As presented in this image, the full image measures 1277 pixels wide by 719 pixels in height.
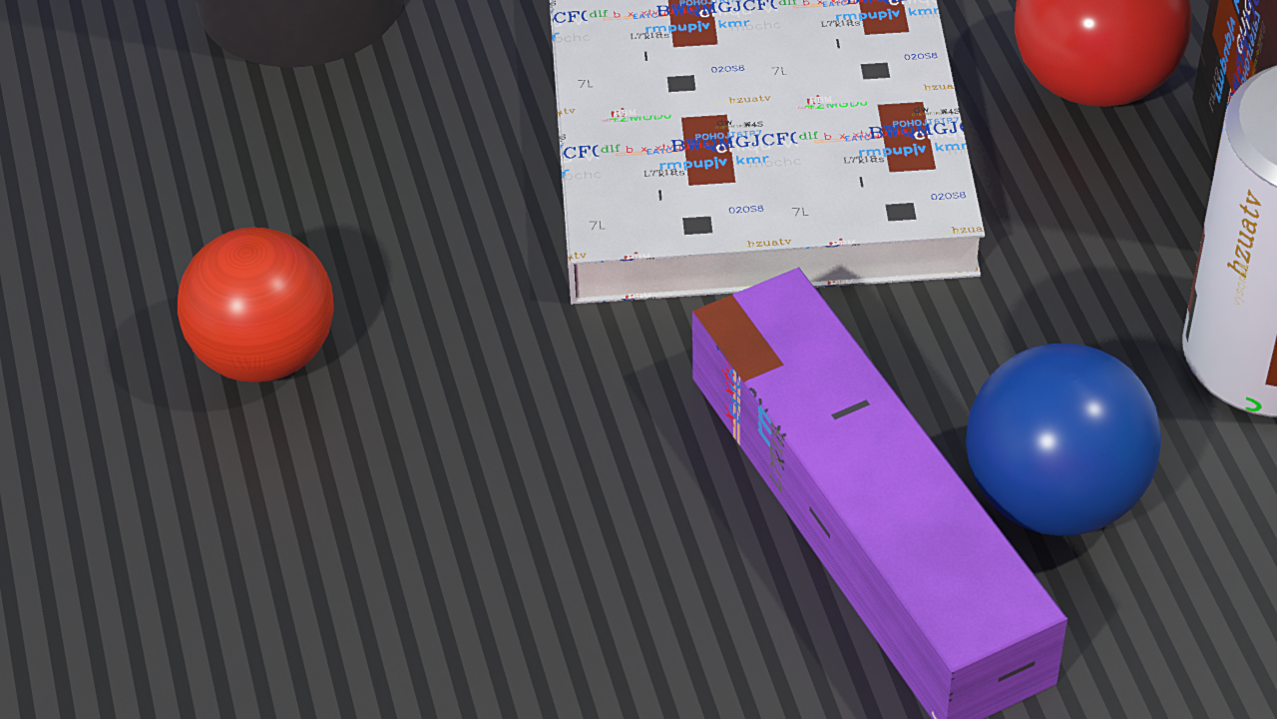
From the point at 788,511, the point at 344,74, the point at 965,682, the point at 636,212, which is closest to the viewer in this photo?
the point at 965,682

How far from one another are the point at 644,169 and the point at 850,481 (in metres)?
0.181

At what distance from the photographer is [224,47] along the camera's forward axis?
113.4 centimetres

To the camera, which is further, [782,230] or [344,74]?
[344,74]

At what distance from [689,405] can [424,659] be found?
0.144m

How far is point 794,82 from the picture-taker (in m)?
1.082

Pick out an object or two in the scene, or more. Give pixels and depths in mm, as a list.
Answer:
- box (877,500): 926 mm

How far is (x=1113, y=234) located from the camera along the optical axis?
3.467 feet

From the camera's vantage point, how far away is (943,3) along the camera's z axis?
1144 millimetres

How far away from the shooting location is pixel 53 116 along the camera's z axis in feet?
3.649

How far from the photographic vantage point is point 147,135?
3.622ft

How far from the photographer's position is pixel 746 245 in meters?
1.026

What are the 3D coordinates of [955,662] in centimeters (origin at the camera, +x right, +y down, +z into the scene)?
(10.2, 9.8, 88.3)

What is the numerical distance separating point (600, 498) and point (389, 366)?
0.101 m

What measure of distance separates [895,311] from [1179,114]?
158 millimetres

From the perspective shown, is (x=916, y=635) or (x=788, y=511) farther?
(x=788, y=511)

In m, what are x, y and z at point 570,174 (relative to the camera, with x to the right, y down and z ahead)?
(-0.026, -0.071, 1.052)

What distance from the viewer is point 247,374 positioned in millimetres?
993
